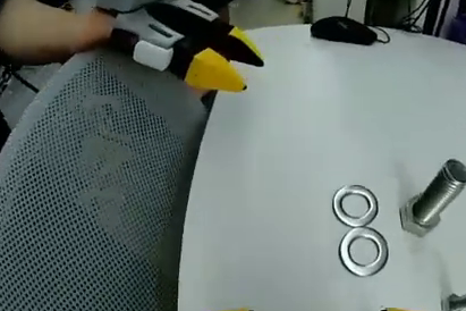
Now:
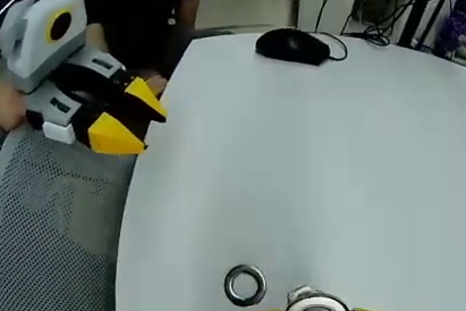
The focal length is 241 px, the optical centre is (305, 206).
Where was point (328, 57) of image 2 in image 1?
[376, 39]
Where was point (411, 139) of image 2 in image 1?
[460, 97]
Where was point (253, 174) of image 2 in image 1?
[341, 115]
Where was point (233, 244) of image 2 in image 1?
[335, 169]
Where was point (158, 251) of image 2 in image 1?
[246, 184]
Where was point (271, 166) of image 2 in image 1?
[356, 110]
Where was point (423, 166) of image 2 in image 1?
out of view
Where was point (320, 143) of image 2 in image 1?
[392, 96]
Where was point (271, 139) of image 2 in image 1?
[349, 92]
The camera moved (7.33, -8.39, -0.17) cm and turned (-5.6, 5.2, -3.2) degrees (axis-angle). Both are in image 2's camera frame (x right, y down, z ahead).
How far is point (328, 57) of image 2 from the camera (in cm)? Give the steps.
Same point in image 1: (376, 39)
Lens distortion: too large to triangulate
Depth by eye ≈ 30.2 cm
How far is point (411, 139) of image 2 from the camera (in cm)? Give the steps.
Same point in image 1: (460, 97)
Lens distortion: too large to triangulate
Depth by eye ≈ 26.7 cm
